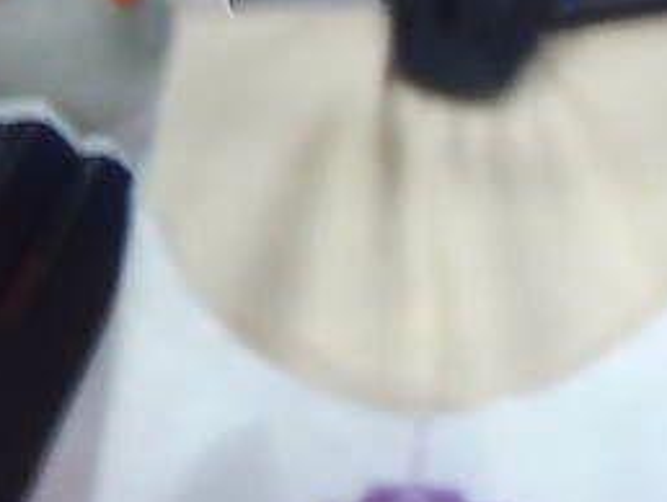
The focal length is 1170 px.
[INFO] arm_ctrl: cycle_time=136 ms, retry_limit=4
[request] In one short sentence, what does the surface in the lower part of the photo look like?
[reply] It is a plain, pale white surface.
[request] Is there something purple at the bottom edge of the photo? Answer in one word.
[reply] Yes
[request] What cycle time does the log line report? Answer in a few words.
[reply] 136 ms
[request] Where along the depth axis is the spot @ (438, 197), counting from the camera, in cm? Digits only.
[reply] 9.7
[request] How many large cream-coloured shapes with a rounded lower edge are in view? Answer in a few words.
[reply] Just one
